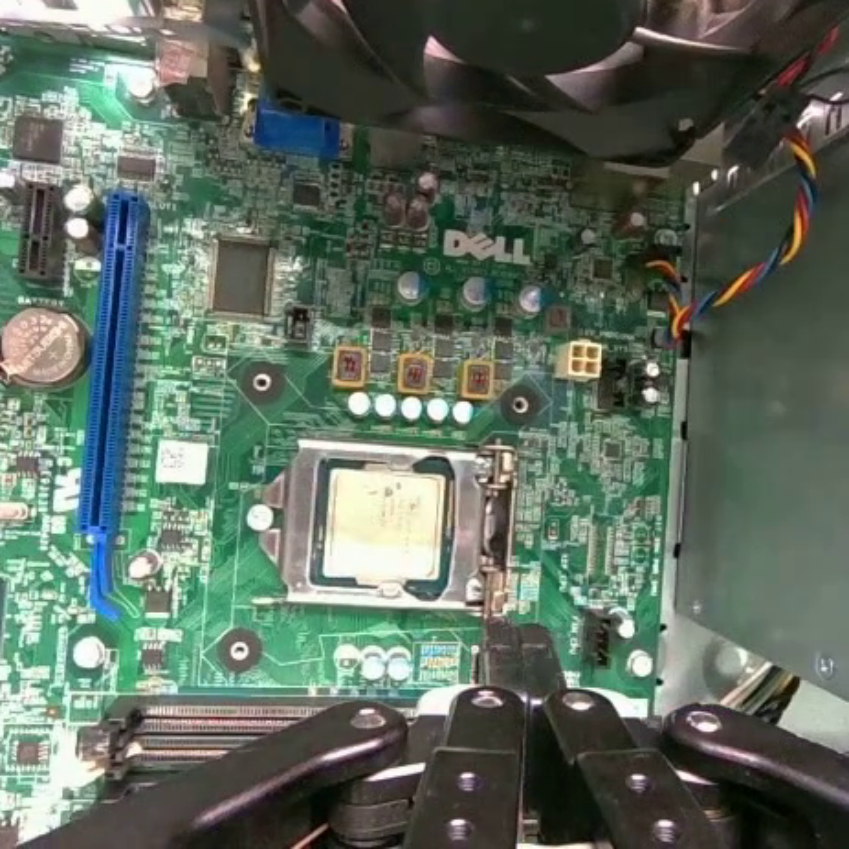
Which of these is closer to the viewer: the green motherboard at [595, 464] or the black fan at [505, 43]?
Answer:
the black fan
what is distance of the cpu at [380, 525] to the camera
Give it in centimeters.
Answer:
20.5 cm
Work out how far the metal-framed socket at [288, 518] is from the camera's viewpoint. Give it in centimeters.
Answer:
20.4 cm
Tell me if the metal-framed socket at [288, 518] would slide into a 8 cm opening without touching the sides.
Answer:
yes
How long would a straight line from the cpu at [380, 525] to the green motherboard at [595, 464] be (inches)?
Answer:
2.7 in
